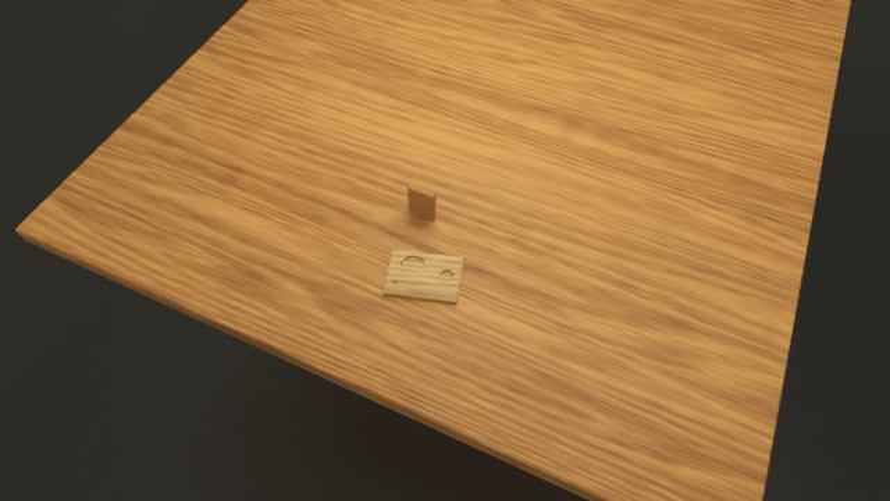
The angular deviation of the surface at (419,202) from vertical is 0°.
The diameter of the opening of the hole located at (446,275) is 20 millimetres.
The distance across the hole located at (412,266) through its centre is 34 millimetres.
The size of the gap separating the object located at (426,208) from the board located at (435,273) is 59 millimetres.
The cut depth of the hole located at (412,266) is 5 millimetres.
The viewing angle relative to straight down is 33°.
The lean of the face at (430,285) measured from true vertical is 90°.
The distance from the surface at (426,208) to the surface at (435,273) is 99 millimetres.
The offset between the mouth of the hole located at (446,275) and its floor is 6 millimetres.
